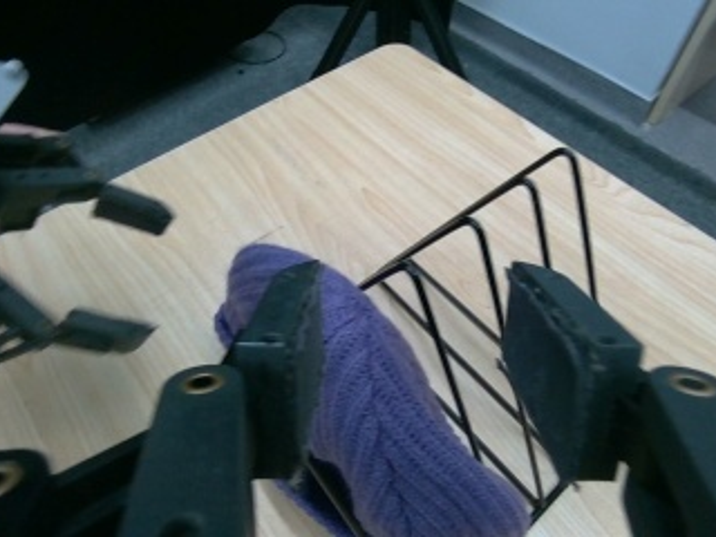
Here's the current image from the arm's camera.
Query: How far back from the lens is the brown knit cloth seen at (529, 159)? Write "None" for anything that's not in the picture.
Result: None
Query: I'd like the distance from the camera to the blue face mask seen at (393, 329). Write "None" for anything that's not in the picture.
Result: None
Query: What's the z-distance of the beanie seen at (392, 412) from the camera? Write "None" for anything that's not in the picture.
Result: 14.9 cm
